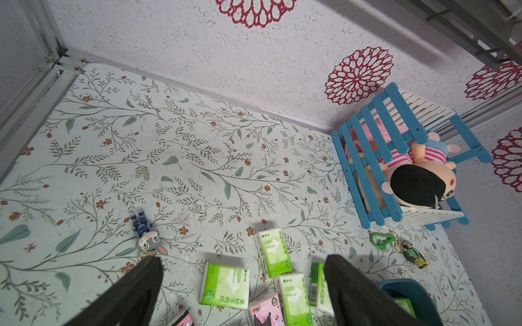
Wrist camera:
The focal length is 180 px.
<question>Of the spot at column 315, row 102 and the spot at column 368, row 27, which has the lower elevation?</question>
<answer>the spot at column 315, row 102</answer>
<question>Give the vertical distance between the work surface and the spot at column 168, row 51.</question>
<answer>54 millimeters</answer>
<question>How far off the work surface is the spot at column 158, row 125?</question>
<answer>0 millimeters</answer>
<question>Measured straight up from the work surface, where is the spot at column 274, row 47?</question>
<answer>157 millimeters</answer>
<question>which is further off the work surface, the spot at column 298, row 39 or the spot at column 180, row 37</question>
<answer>the spot at column 298, row 39</answer>
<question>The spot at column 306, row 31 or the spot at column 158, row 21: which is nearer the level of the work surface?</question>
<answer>the spot at column 158, row 21</answer>
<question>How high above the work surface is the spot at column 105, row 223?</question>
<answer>0 millimeters</answer>
